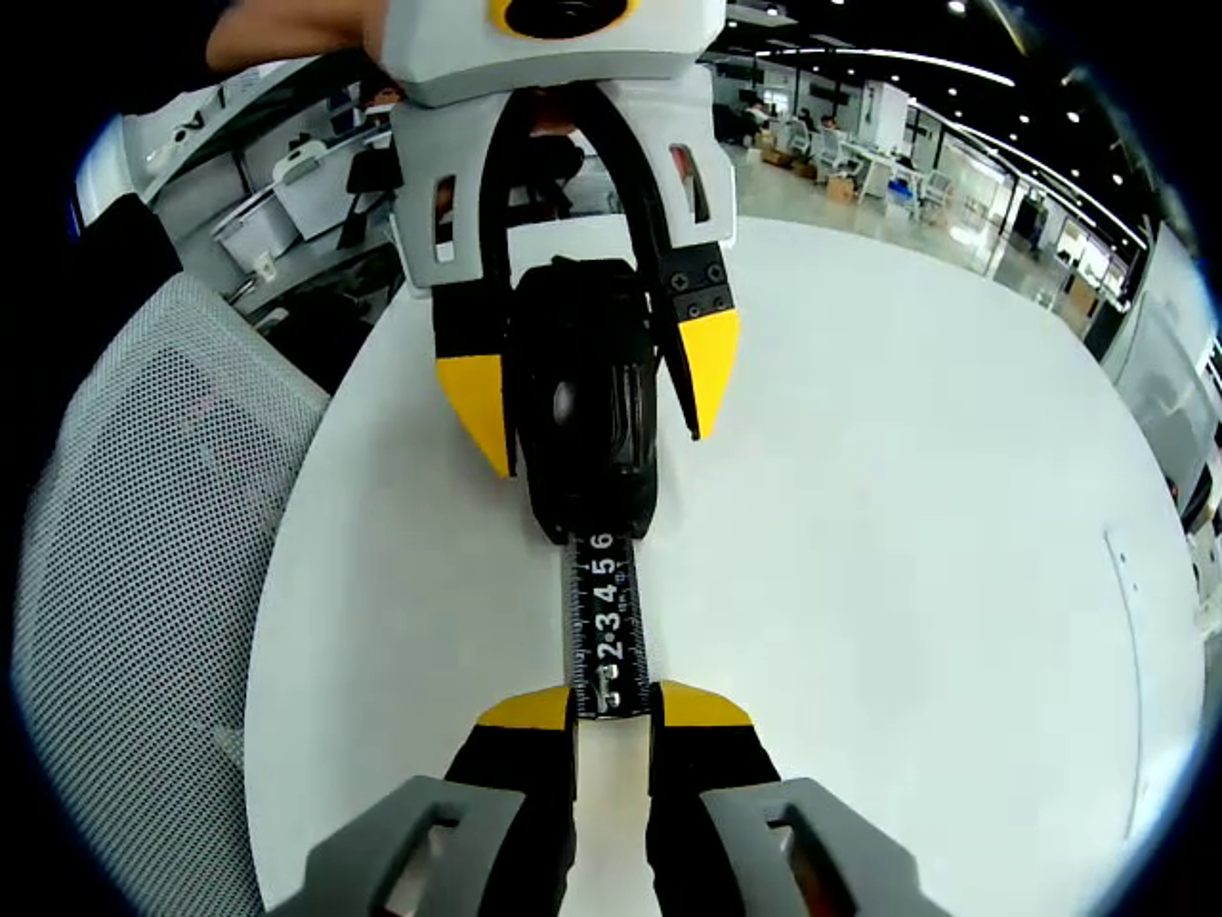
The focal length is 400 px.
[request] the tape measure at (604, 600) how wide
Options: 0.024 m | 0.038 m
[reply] 0.024 m
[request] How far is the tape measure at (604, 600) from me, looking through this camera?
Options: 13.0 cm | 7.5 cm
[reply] 13.0 cm
